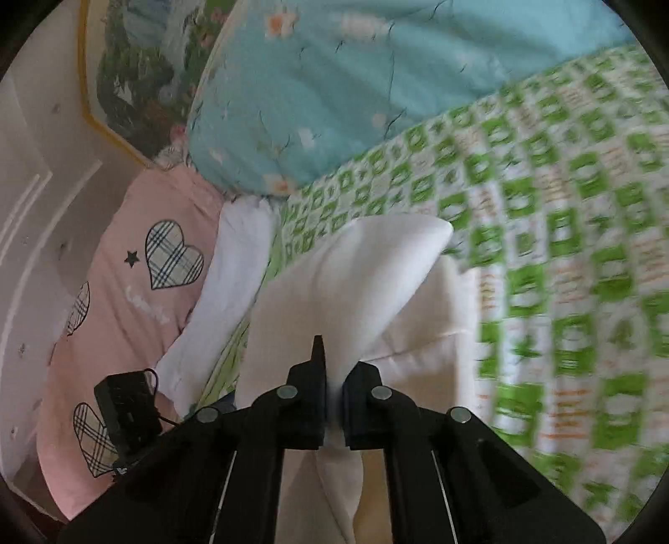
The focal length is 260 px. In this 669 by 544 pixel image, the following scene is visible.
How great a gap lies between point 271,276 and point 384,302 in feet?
1.569

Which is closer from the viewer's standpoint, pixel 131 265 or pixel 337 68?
pixel 337 68

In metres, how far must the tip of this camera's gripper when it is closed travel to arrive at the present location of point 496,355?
0.128

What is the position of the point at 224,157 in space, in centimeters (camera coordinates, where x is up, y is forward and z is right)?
(30.1, 56.4, -27.2)

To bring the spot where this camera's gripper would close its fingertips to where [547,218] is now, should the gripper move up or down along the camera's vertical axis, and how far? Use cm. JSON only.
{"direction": "up", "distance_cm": 8.7}

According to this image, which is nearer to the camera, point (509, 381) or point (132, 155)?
point (509, 381)

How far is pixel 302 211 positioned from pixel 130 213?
1.667 feet

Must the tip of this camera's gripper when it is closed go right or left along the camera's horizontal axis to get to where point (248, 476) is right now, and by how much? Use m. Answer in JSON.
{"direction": "left", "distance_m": 0.021}

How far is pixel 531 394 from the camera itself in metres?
0.120

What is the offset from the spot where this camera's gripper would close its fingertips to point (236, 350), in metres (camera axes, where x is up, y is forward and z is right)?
(-0.118, 0.361, -0.198)

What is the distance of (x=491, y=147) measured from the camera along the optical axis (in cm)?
22.4

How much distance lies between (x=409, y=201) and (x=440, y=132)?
113 millimetres

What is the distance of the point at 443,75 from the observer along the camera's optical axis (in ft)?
0.822

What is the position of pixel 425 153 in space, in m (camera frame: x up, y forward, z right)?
(0.168, 0.309, 0.128)

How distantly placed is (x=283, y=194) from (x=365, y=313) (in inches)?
22.41

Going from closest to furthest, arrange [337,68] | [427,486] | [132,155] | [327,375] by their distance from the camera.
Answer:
[427,486], [327,375], [337,68], [132,155]

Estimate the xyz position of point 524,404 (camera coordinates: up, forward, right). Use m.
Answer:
(-0.087, 0.120, 0.130)

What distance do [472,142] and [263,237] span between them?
52.0 cm

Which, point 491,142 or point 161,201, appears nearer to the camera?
point 491,142

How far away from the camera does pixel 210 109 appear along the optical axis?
0.456 m

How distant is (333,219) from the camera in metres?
0.441

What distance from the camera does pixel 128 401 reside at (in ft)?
0.623

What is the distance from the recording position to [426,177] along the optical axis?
0.963 feet

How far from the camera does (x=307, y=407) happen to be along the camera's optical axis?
76 millimetres

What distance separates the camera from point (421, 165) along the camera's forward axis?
12.24 inches

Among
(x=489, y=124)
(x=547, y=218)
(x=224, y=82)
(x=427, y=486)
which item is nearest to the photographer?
(x=427, y=486)

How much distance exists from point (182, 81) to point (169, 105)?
0.176m
